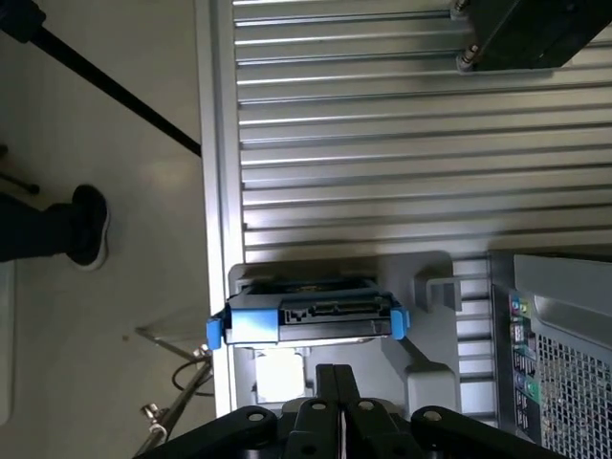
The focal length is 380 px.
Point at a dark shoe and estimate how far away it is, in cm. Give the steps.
Pixel: (88, 198)
Edge pixels: (85, 269), (93, 187)
Size in pixels = √((93 − 85)² + (269 − 187)²) = 82 px
Physical size ≈ 26.2 cm
Depth = focal length × physical size / size in pixels = 380 × 26.2 / 82 = 121.4 cm
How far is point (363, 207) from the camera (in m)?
0.37
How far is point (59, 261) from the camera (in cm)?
122.3
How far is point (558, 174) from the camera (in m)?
0.37
